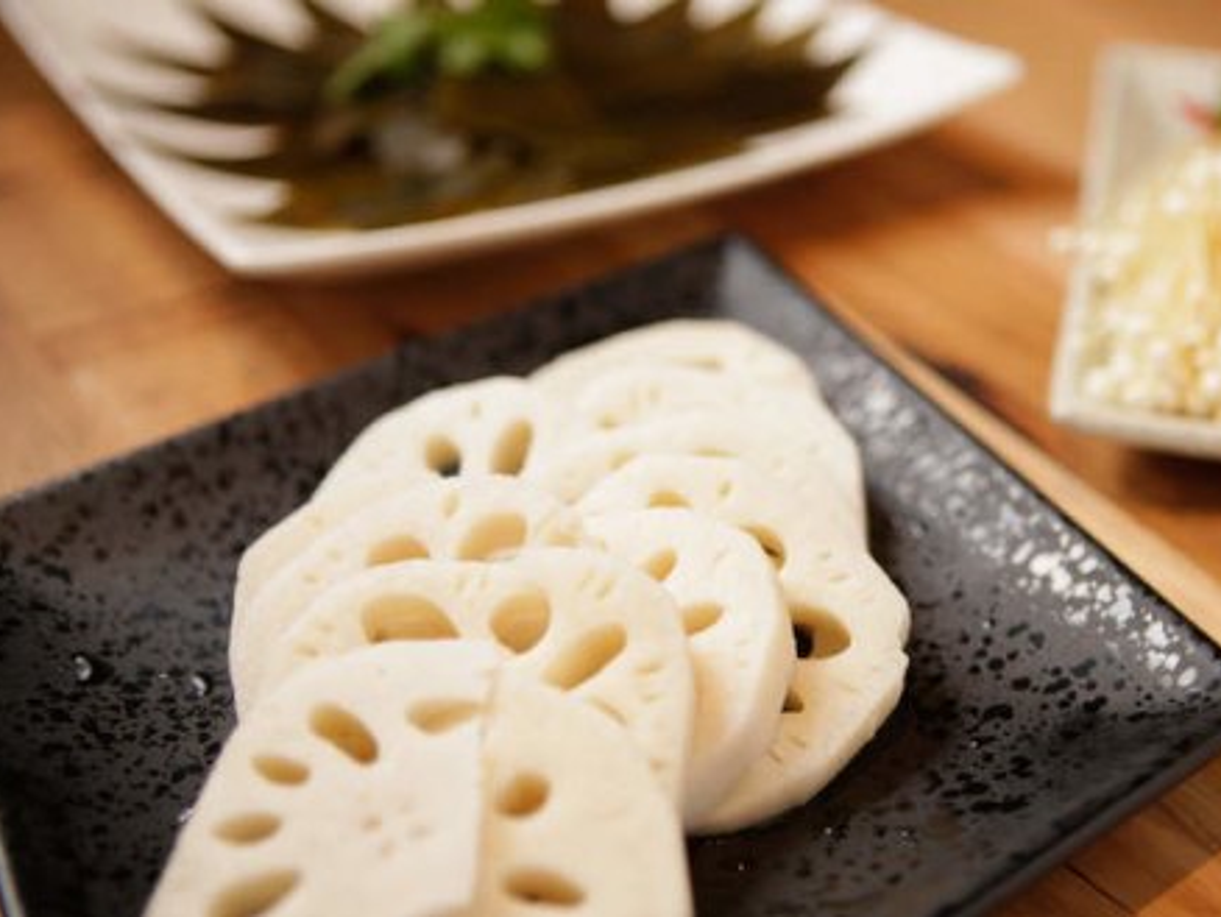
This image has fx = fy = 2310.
Q: From this vantage point, how far off is the white serving plate located at (1155, 135)?
A: 6.4 inches
B: 22.7 inches
C: 3.4 inches
D: 12.0 inches
A: B
Q: Find the depth of the sliced lotus root located at (533, 628).
A: 28.6 inches
B: 55.0 inches
C: 7.7 inches
D: 14.9 inches
A: D
Q: Checking: how far is the spot at (623, 522) from my camera right now?
A: 30.9 inches
B: 15.4 inches
A: B
Q: Say how far the sliced lotus root located at (533, 628) is from the white serving plate located at (1155, 135).
A: 5.0 inches
B: 10.3 inches
A: B
Q: Measure how far the spot at (51, 653) and the spot at (951, 611) are from each other.
A: 3.4 inches
B: 6.2 inches
A: B
Q: Estimate how far from the lens the spot at (620, 478) is.
A: 107.7 inches
B: 56.9 inches
C: 30.1 inches
D: 15.9 inches
A: D
Q: Tell me the distance from the viewpoint to the spot at (951, 611).
A: 16.3 inches
B: 27.7 inches
A: A
